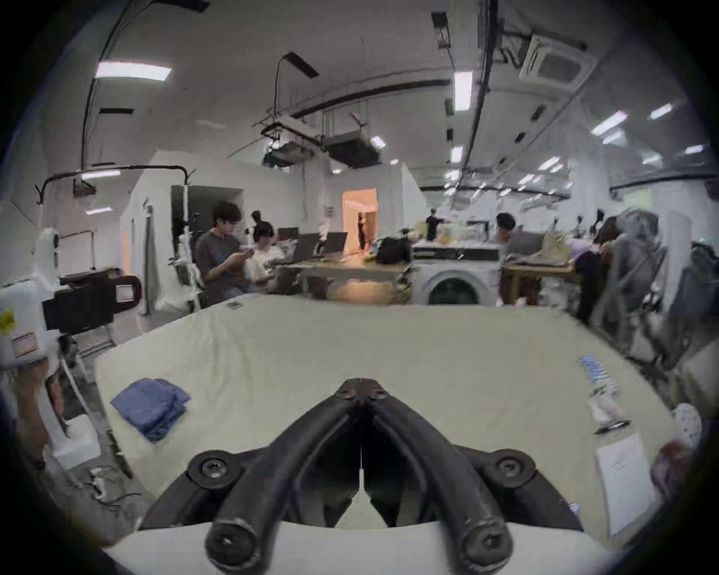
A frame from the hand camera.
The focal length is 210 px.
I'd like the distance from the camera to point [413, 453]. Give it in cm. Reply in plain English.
Measured from the camera, point [413, 453] is 5.2 cm away.

